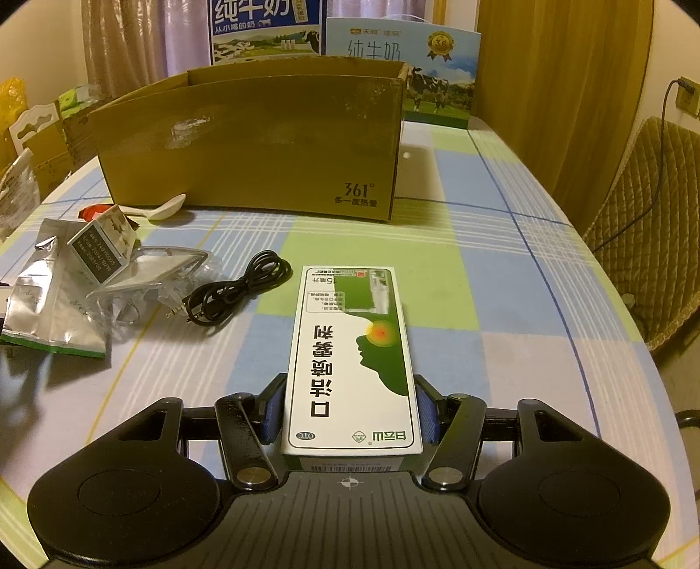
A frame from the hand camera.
Which half, top or bottom, does the white spoon seen at column 171, row 206 occupy after the frame is given a three-quarter turn clockwise?
bottom
If the white spoon seen at column 171, row 206 were nudged toward the picture's centre line, which way would it travel, right or left?
right
